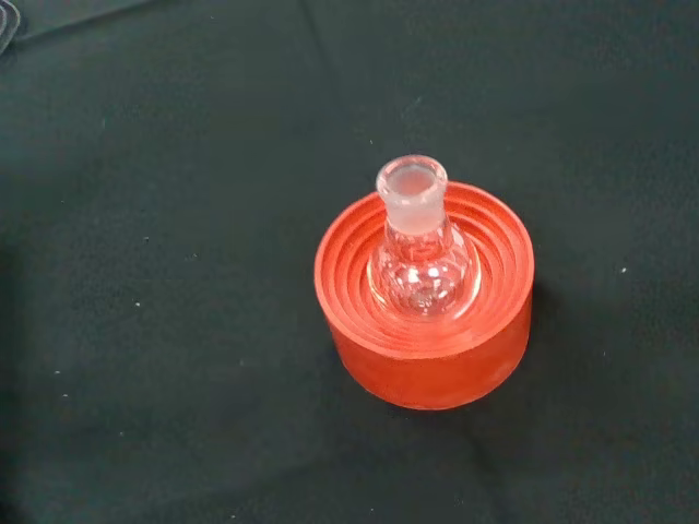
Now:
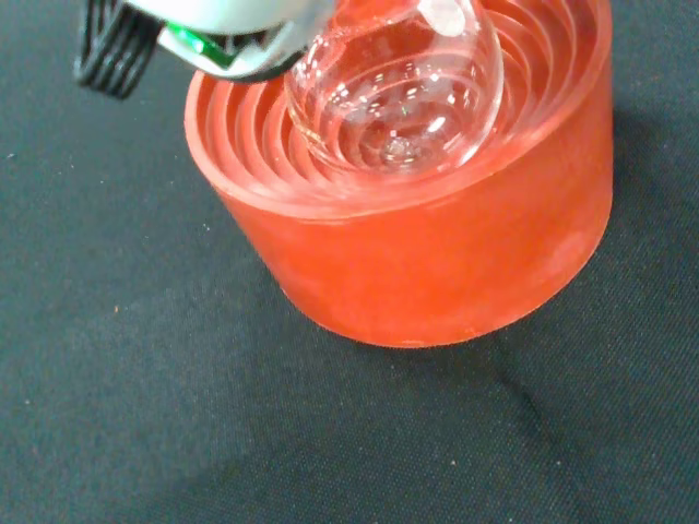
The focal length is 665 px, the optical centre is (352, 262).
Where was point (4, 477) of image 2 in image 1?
[184, 460]
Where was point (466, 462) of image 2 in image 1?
[443, 473]
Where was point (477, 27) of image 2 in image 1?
[470, 259]
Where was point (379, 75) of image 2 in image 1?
[419, 276]
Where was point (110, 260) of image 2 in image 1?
[233, 330]
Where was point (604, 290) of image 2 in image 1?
[519, 390]
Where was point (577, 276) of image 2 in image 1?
[506, 380]
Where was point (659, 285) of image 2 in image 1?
[546, 390]
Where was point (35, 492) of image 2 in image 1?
[205, 470]
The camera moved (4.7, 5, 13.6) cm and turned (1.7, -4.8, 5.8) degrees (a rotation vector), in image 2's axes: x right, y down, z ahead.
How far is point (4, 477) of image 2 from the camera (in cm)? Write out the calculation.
Same point in image 1: (184, 460)
Lens distortion: small
Without the rotation = (184, 460) rotated by (-1.7, 4.8, -5.8) degrees = (262, 491)
Parallax in x = 262 − 4 = 258 px
Pixels from centre = 262 − 352 = -90 px
Depth = (focal length × move right − pixels from centre × move ahead) / parallax = (665 × 4.7 − (-90) × 13.6) / 258 = (3125.5 − (-1224)) / 258 = 4349.5 / 258 = 16.9 cm
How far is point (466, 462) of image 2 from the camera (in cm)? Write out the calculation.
Same point in image 1: (443, 473)
Lens distortion: small
Without the rotation = (443, 473) rotated by (-1.7, 4.8, -5.8) degrees = (524, 485)
Parallax in x = 524 − 466 = 58 px
Pixels from centre = 524 − 352 = 172 px
Depth = (focal length × move right − pixels from centre × move ahead) / parallax = (665 × 4.7 − 172 × 13.6) / 58 = (3125.5 − 2339.2) / 58 = 786.3 / 58 = 13.6 cm
